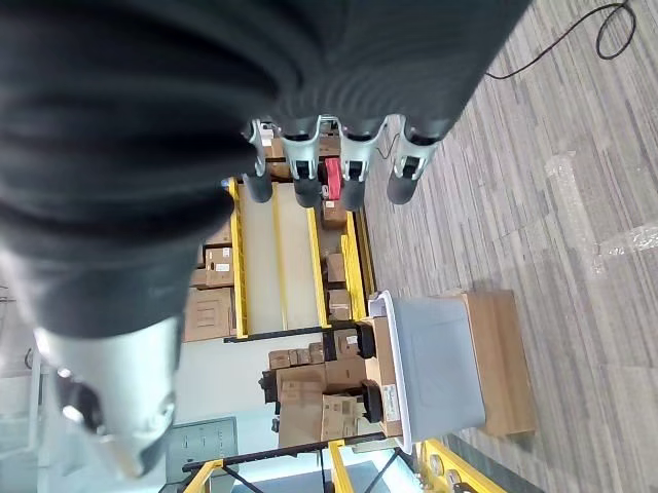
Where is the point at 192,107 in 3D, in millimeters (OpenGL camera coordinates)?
(-24, 31, -65)

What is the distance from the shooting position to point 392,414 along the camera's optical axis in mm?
1162

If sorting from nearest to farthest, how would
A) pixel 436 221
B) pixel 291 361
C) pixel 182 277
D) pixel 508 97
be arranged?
pixel 182 277 < pixel 508 97 < pixel 436 221 < pixel 291 361

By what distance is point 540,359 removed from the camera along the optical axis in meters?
1.136

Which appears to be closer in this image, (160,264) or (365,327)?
(160,264)

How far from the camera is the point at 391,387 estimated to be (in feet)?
3.843

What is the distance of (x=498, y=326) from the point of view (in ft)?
3.849

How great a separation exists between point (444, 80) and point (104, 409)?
0.372 ft

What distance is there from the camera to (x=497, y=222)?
4.235ft

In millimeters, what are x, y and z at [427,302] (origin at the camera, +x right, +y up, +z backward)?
(419, -151, -1204)

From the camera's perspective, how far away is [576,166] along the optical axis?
92.6cm

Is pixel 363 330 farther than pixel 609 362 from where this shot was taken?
Yes

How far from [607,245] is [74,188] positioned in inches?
45.01

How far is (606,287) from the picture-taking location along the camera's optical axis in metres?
0.875

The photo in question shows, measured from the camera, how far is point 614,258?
84.4 cm

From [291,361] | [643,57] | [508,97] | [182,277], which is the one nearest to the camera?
[182,277]

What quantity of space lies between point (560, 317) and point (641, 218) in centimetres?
38.8

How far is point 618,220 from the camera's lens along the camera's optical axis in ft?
2.706

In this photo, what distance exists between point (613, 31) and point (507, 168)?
1.586 feet

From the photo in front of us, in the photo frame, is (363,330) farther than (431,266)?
No

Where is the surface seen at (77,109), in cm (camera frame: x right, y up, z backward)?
(-4.2, 2.7, -5.8)

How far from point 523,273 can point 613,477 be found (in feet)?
2.065

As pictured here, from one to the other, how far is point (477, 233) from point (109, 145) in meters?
1.568
